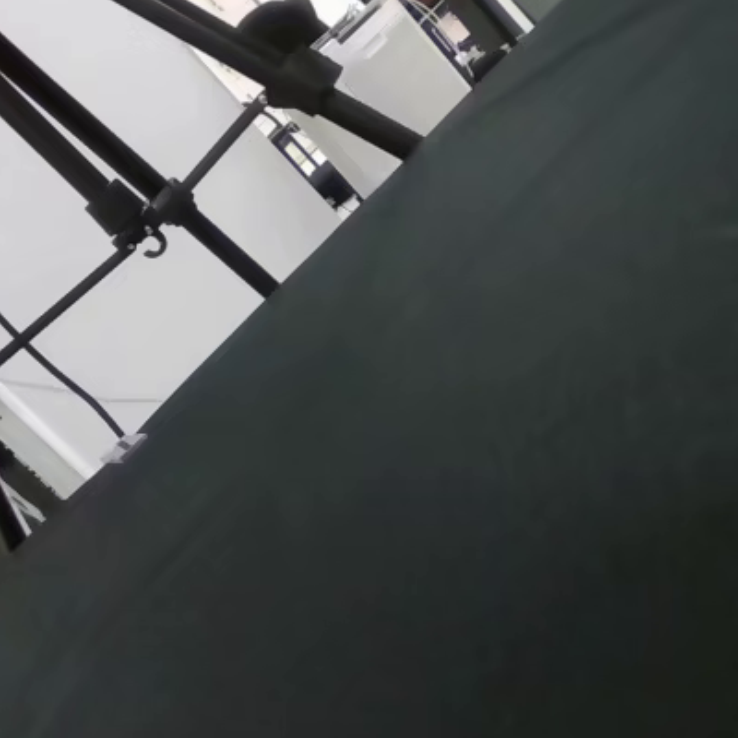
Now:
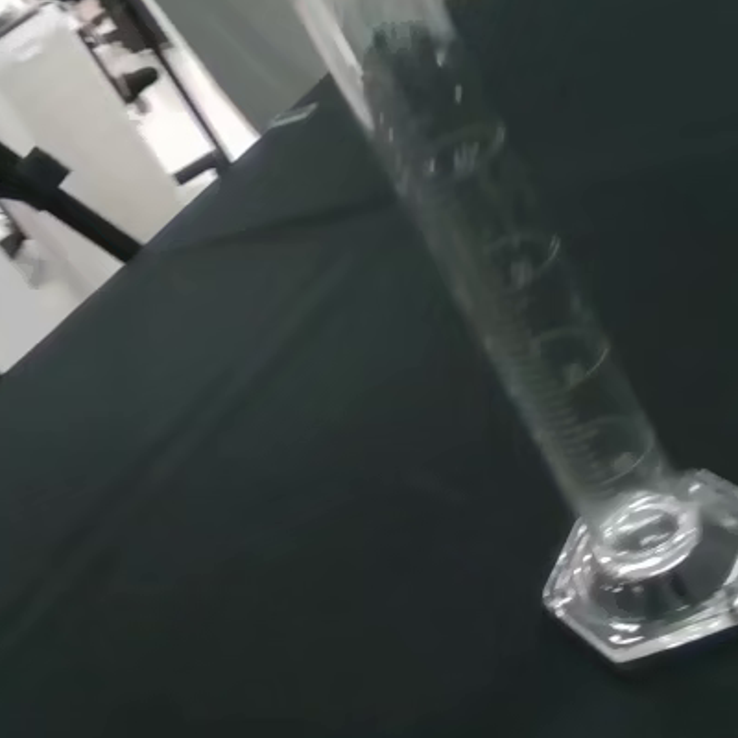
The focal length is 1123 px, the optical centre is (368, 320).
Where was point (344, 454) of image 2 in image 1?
[612, 246]
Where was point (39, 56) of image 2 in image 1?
[384, 49]
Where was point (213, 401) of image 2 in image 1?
[464, 243]
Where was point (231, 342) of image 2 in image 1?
[495, 181]
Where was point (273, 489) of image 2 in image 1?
[517, 310]
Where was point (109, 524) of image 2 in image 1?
[332, 395]
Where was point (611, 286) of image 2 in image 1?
out of view
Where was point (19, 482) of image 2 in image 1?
[263, 377]
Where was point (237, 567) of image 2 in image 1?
[457, 407]
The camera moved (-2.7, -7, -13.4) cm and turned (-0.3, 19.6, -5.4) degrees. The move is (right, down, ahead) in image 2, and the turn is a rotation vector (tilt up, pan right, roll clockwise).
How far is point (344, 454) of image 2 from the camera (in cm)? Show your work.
In image 1: (612, 246)
Lens distortion: small
Without the rotation = (612, 246) rotated by (0.3, -19.6, 5.4) degrees = (230, 246)
Disparity in y = 246 - 454 = -208 px
Pixels from centre = 246 - 320 = -74 px
Depth = (focal length * move down - pixels from centre * move ahead) / disparity = (1123 * (-7) - (-74) * (-13.4)) / (-208) = (-7861 - 991.6) / (-208) = -8852.6 / (-208) = 42.6 cm
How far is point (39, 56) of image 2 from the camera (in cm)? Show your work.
In image 1: (384, 49)
Lens distortion: small
Without the rotation = (384, 49) rotated by (0.3, -19.6, 5.4) degrees = (15, 12)
Disparity in y = 12 - 56 = -44 px
Pixels from centre = 12 - 320 = -308 px
Depth = (focal length * move down - pixels from centre * move ahead) / disparity = (1123 * (-7) - (-308) * (-13.4)) / (-44) = (-7861 - 4127.2) / (-44) = -11988.2 / (-44) = 272.5 cm
